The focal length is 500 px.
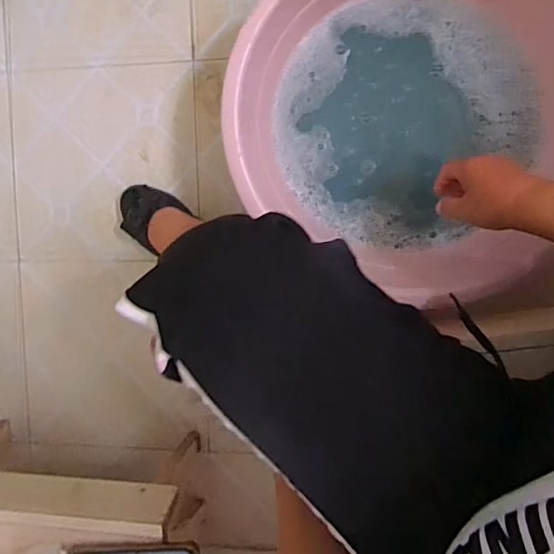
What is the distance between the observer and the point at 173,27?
0.683 metres

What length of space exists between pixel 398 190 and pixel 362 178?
0.049 meters

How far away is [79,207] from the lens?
2.509 feet

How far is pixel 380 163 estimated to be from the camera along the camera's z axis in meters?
0.633

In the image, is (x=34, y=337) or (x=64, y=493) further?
(x=34, y=337)

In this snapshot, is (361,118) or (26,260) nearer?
(361,118)

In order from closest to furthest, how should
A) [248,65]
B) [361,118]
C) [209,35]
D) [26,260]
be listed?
[248,65] → [361,118] → [209,35] → [26,260]

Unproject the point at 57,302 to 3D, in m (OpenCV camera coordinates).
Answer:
(-0.349, 0.033, 0.799)

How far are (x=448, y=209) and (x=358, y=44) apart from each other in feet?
0.821

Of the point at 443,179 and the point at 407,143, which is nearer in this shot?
the point at 443,179

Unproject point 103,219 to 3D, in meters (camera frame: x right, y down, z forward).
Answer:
(-0.272, -0.096, 0.764)

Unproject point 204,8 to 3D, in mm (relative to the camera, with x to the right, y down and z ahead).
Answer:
(-106, -399, 675)

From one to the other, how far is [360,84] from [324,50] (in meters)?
0.064

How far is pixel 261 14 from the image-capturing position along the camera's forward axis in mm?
504

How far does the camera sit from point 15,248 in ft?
2.588

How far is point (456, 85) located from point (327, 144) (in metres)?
0.177

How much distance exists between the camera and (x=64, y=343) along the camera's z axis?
0.807m

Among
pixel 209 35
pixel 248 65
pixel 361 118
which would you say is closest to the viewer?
pixel 248 65

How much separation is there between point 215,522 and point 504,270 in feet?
1.894

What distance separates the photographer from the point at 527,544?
0.878ft

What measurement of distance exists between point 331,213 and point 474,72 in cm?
25.2

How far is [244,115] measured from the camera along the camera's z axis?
54.1 centimetres

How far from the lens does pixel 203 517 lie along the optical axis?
81.7cm
